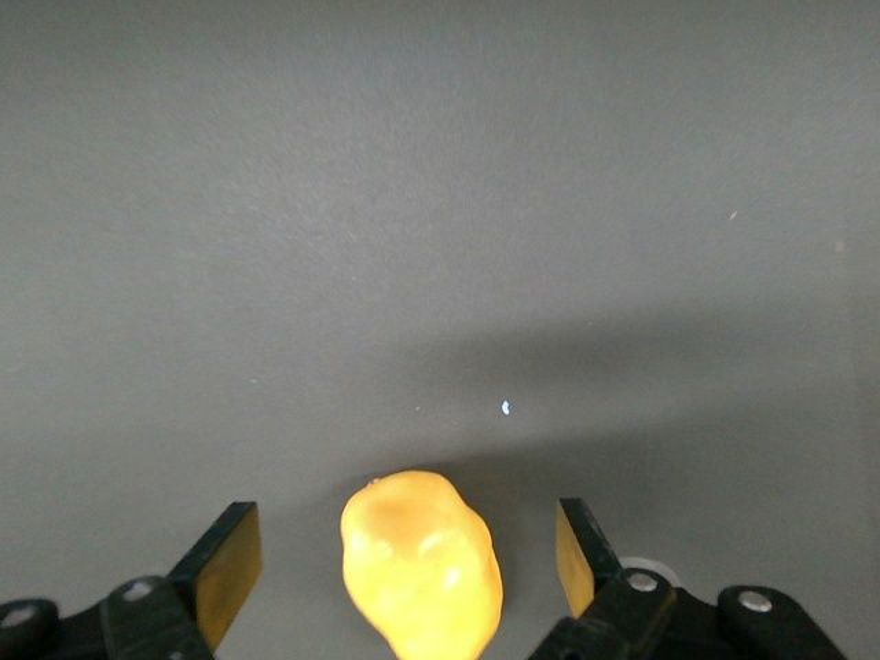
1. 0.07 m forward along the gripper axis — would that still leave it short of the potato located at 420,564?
no
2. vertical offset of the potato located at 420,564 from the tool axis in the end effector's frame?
down by 0.039 m
